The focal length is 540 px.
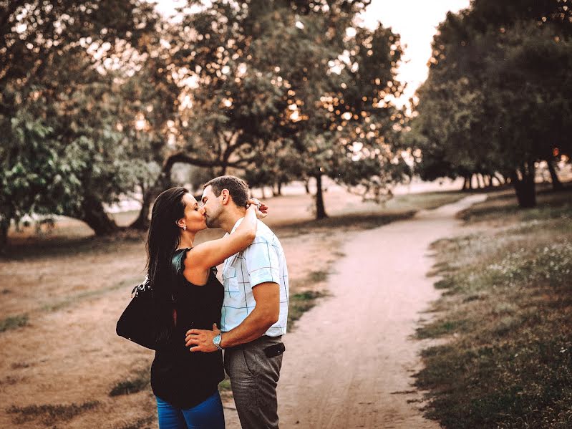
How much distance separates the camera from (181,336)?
2.99 meters

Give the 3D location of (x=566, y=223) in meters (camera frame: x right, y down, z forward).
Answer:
(8.95, 0.30, 17.19)

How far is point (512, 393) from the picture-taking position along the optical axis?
16.6 feet

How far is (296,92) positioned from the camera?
24.1 meters

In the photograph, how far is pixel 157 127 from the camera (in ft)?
76.2

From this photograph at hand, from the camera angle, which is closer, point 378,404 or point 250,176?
point 378,404

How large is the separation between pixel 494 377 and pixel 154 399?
3.72 metres

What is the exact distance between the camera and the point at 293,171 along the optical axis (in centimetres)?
2445

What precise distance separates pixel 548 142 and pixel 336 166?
29.7 feet

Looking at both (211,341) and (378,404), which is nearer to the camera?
(211,341)

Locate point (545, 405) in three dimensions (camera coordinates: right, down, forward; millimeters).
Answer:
(2249, 1652, 4680)

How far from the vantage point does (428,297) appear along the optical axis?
10.6m

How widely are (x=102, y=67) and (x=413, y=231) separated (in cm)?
1424

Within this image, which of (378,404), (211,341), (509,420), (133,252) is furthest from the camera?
(133,252)

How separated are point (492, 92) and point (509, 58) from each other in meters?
1.59

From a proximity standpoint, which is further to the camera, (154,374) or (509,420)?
(509,420)

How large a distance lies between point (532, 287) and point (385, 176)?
65.2ft

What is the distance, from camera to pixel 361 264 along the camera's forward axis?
50.0 feet

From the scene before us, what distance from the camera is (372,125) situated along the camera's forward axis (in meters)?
27.6

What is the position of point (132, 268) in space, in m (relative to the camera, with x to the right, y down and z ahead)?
(-4.74, 1.68, 16.73)

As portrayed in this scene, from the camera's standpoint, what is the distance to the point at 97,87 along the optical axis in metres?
19.1

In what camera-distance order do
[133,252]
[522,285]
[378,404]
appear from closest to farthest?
[378,404] → [522,285] → [133,252]

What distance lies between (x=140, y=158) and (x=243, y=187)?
2066 cm
